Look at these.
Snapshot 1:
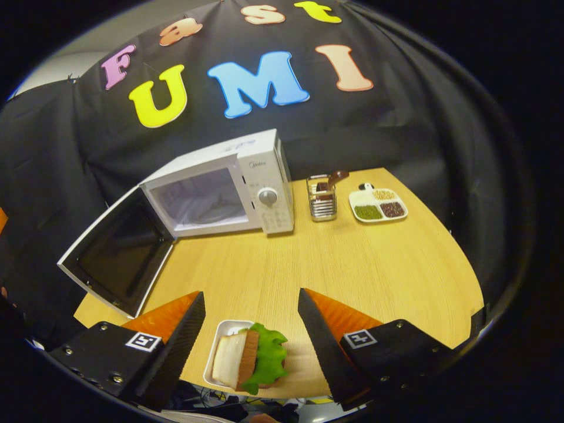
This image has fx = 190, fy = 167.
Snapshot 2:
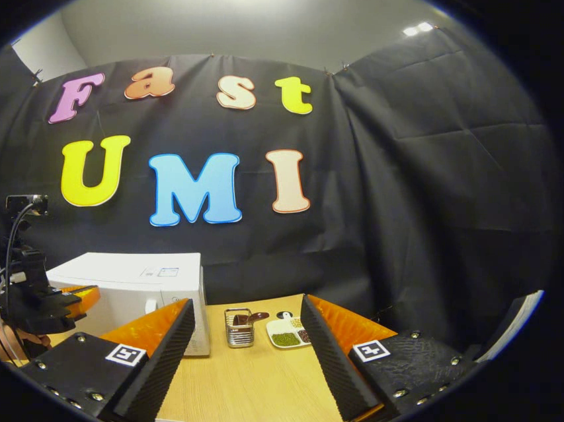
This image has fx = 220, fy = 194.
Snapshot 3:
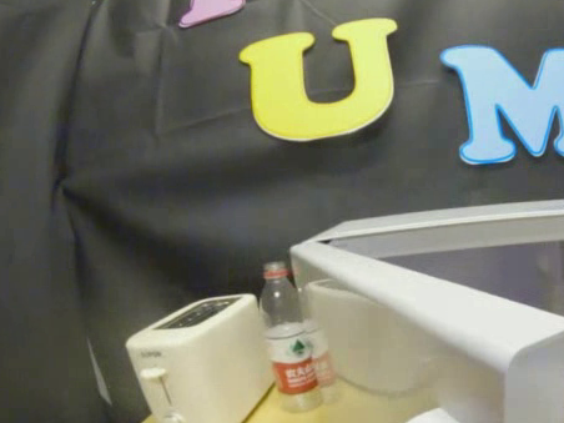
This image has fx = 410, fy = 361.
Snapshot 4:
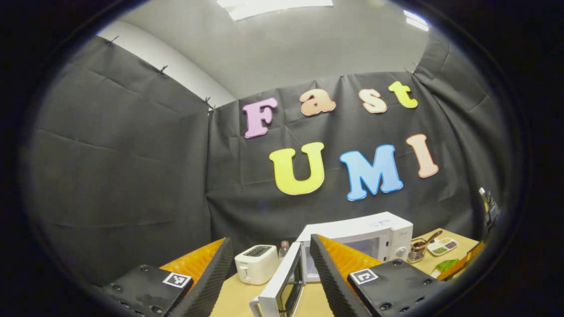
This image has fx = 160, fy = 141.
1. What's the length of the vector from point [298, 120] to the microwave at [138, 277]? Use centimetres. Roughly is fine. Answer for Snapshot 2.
94
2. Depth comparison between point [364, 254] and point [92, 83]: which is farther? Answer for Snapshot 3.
point [92, 83]
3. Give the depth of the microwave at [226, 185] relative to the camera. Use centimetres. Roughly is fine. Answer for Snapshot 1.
50
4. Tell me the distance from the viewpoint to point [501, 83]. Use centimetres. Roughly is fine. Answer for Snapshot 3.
73
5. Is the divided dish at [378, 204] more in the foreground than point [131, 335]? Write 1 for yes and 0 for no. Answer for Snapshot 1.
0
